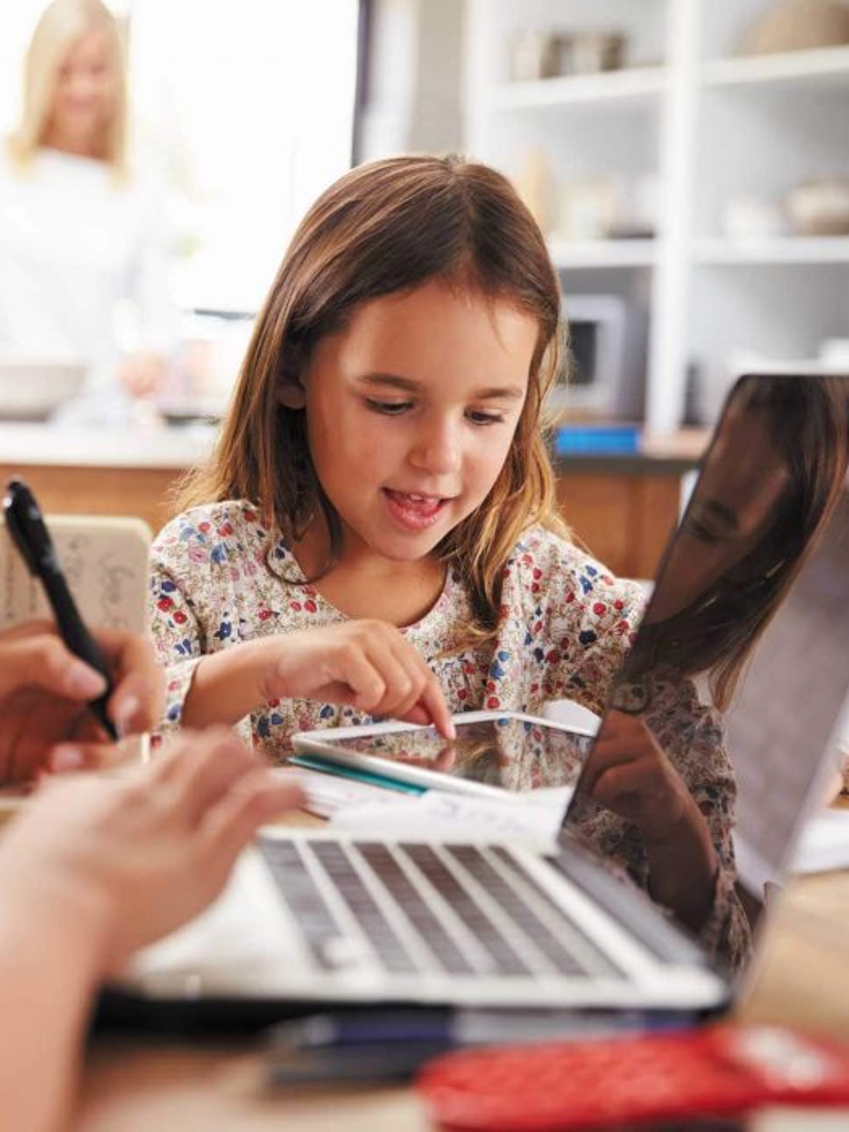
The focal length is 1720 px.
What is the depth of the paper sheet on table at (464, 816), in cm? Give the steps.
Edges: (329, 822), (564, 816)
Physical span ≈ 12.0 cm
Span in the image = √((564 - 329)² + (822 - 816)²) = 235 px
Depth = focal length · physical span / span in the image = 1720 · 12.0 / 235 = 87.8 cm
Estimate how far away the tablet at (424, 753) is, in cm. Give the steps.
Edges: (292, 748), (589, 748)
Physical span ≈ 18.4 cm
Span in the image = 589 - 292 = 297 px
Depth = focal length · physical span / span in the image = 1720 · 18.4 / 297 = 106.6 cm
